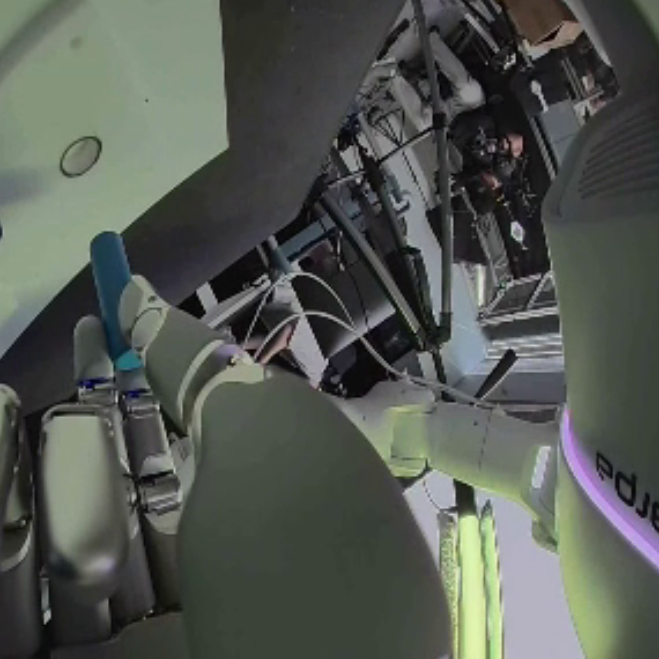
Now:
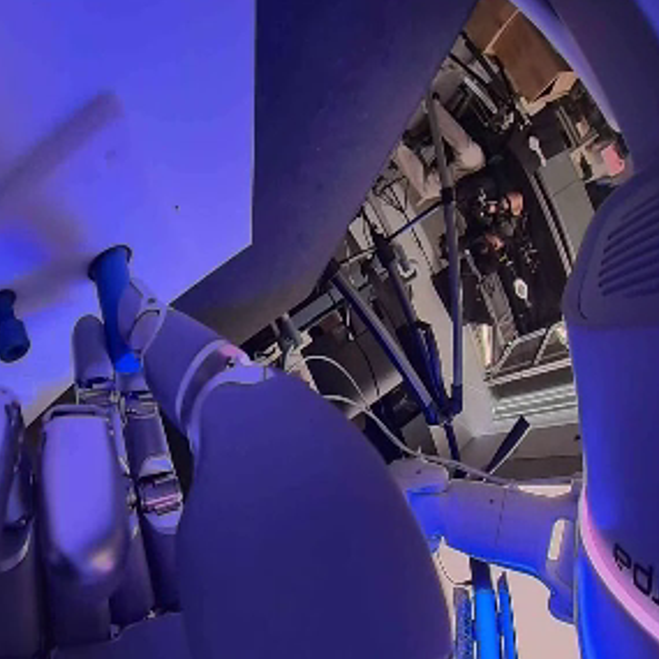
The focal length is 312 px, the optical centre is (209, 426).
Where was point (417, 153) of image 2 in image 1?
[414, 85]
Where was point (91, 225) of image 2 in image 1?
[63, 116]
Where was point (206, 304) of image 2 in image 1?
[185, 212]
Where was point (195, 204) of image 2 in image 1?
[167, 99]
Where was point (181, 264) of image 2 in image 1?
[156, 164]
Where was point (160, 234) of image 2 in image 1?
[133, 130]
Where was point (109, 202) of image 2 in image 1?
[80, 93]
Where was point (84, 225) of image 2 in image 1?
[56, 116]
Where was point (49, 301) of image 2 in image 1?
[25, 197]
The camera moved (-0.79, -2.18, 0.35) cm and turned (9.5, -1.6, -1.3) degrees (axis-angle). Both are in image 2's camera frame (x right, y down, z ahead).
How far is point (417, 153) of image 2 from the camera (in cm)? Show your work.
Same point in image 1: (414, 85)
Lens distortion: too large to triangulate
Depth by eye ≈ 162.9 cm
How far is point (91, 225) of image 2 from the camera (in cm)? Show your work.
Same point in image 1: (63, 116)
Lens distortion: too large to triangulate
Depth by eye ≈ 10.9 cm
